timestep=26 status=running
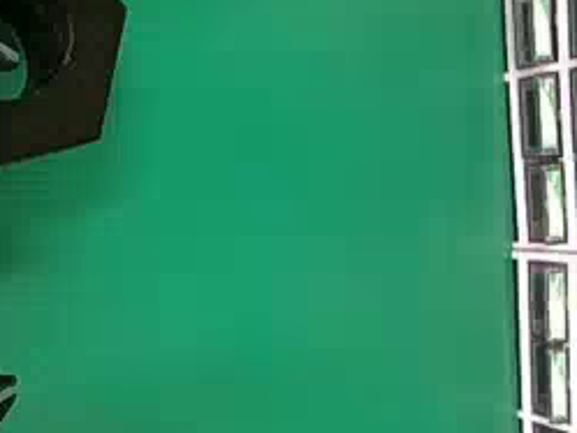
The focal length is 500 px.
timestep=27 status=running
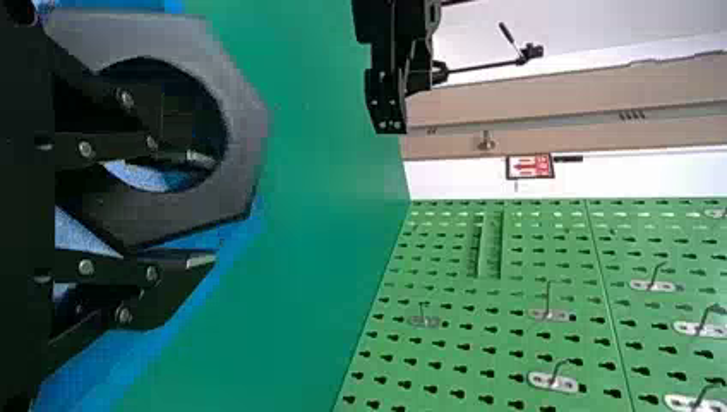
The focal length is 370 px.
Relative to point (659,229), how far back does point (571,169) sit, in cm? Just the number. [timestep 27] 50.9
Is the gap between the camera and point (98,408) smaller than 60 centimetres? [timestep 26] yes
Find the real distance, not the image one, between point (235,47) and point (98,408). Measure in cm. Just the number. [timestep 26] 22.5
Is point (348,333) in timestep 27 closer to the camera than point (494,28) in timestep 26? no
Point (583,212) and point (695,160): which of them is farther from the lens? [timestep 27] point (695,160)
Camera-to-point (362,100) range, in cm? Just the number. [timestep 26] 37.2
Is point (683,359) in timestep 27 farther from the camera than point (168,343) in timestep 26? yes
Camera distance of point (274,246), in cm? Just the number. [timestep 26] 32.7
